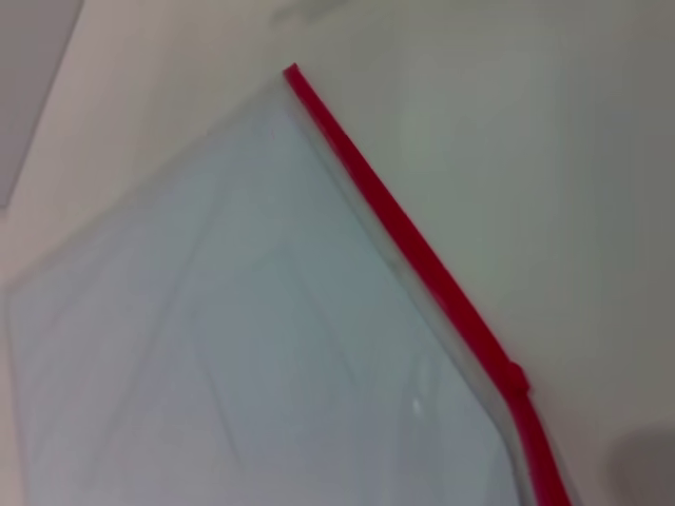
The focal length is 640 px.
Q: Estimate how far from the lens the small red bump near <514, 376> is.
A: 0.138 m
B: 0.083 m
C: 0.230 m
A: C
Q: 0.12 m — is point <316, 347> closer than that to the camera?
A: Yes
B: No
A: B
Q: Point <672, 23> from the small red bump near <514, 376>, distance?
A: 0.268 m
B: 0.153 m
A: B
Q: Where along the depth axis is point <25, 35>, counting from the camera?
A: 0.237 m
B: 0.508 m
A: B
Q: what depth is point <17, 161> at
A: 0.857 m
B: 0.273 m
C: 0.483 m
A: C
Q: In the actual world, point <17, 161> is how far from point <316, 347>?
A: 0.325 m
B: 0.216 m
A: A
Q: please estimate depth for point <672, 23>
A: 0.254 m
B: 0.450 m
A: A
